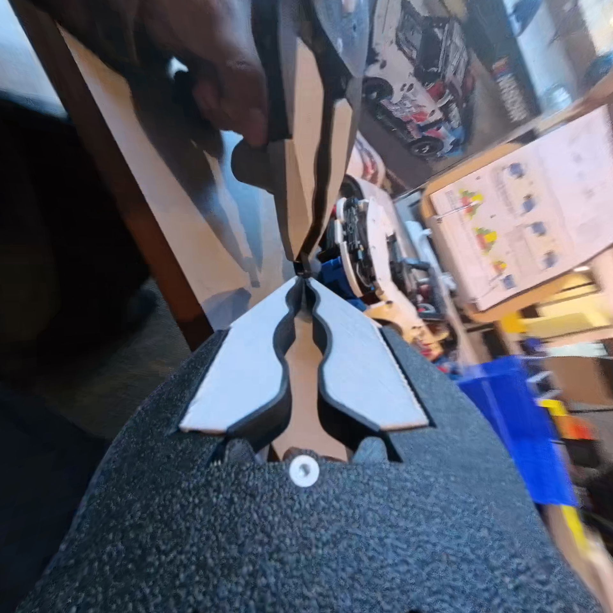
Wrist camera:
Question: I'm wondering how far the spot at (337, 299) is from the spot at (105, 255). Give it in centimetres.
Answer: ~28.5 centimetres

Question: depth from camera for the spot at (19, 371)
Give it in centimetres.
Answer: 53.7 centimetres.

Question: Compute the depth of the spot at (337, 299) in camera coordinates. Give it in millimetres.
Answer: Close to 115 millimetres.

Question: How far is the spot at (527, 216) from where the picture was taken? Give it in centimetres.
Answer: It's 54.9 centimetres away.

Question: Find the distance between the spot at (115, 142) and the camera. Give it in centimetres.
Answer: Around 14.1 centimetres.

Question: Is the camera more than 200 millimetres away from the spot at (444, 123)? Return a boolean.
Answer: True

